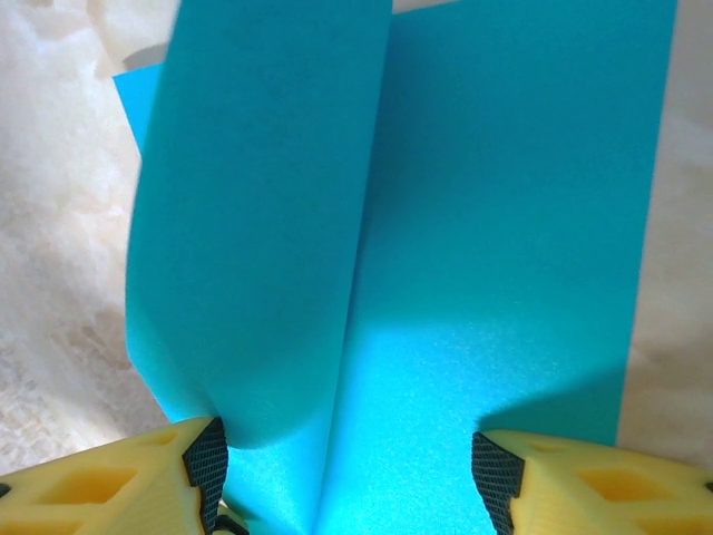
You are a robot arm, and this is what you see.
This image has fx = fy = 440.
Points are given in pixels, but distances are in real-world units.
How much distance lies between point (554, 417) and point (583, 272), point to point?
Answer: 2.9 centimetres
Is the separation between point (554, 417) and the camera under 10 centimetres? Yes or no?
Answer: Yes
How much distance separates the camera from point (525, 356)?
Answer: 7.5 centimetres
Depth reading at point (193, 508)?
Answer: 7.8 centimetres
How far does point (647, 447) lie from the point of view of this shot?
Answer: 7.1 centimetres
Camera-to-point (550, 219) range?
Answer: 6.3 centimetres
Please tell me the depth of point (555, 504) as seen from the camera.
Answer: 6.5 centimetres
